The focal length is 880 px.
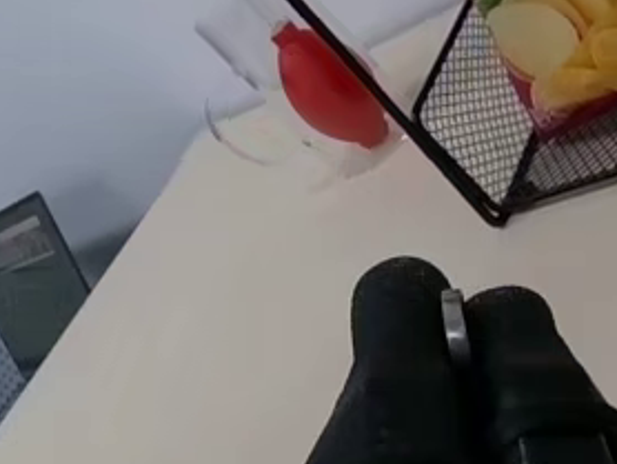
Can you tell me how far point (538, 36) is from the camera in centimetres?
31.5

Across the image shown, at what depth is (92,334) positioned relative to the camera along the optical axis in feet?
2.227

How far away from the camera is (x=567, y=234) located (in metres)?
0.335

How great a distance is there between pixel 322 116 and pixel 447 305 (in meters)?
0.423

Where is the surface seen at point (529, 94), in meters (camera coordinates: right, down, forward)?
(0.089, -0.055, 0.349)

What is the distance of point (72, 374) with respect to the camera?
0.649 metres

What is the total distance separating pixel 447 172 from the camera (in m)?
0.355

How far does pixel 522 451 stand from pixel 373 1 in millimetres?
592

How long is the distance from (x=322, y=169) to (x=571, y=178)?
0.769 feet

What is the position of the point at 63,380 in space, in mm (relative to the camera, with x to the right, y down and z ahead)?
(-180, 111, 653)

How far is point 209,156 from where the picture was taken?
0.777 metres

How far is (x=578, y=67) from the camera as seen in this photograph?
1.036ft

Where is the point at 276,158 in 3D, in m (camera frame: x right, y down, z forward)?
(-0.023, -0.053, 0.648)

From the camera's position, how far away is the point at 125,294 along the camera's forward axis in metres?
0.688

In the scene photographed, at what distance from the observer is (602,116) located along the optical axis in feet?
1.185
